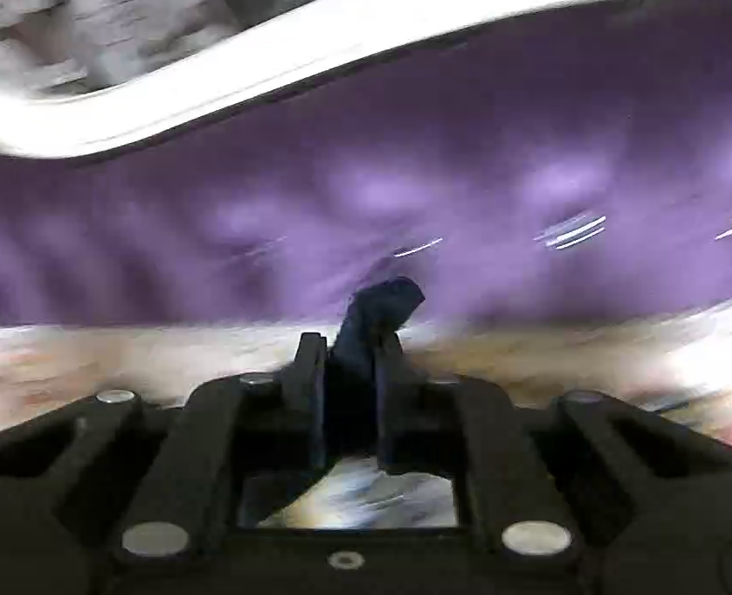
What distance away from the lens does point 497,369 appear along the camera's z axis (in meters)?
0.32

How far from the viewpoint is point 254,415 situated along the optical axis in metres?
0.09

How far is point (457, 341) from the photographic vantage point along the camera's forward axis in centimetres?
33.9

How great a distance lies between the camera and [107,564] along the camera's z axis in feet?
0.18

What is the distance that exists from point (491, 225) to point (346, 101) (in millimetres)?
99

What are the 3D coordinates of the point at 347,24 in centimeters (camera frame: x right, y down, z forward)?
(-0.9, -14.4, 32.0)

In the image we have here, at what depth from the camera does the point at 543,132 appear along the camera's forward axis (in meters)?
0.29

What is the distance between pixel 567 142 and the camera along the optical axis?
0.933 feet

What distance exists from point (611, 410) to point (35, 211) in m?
0.47

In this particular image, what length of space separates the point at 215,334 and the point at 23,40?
27.4 centimetres

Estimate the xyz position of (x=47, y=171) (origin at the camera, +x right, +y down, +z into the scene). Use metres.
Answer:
(-0.243, -0.090, 0.443)

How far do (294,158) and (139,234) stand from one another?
5.51 inches

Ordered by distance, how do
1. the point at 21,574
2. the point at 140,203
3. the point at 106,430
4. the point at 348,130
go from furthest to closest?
the point at 140,203, the point at 348,130, the point at 106,430, the point at 21,574

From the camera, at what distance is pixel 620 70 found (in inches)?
10.41

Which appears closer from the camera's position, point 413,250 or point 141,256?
point 413,250

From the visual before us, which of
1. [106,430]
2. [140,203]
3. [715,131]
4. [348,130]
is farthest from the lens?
[140,203]

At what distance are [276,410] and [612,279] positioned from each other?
0.831 feet

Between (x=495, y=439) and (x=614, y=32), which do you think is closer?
(x=495, y=439)

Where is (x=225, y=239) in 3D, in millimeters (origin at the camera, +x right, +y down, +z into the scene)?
(-85, -34, 386)

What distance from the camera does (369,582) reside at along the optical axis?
56 millimetres

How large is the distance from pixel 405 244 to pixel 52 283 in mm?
300

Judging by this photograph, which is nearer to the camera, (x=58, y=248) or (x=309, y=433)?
(x=309, y=433)

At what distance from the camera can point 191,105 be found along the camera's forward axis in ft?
1.24
